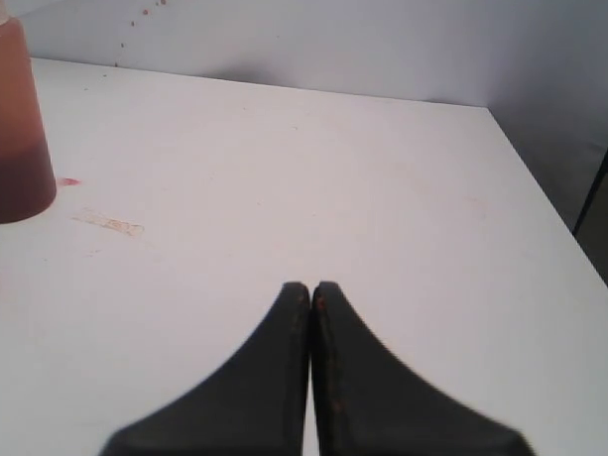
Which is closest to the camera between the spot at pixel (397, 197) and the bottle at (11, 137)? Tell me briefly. The bottle at (11, 137) is closer to the camera.
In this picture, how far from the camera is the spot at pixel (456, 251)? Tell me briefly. Depth: 0.430 m.
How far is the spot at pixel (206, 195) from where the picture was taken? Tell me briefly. Somewhere near 0.461 m.
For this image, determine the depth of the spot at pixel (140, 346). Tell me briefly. About 0.317 m.
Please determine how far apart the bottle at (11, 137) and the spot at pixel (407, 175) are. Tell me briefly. It comes to 0.369 m.
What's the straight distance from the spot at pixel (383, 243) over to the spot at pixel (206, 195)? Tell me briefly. Just about 0.171 m.
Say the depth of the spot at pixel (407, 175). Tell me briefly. Depth: 0.529 m.
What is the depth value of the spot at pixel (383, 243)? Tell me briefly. 0.429 m, roughly.
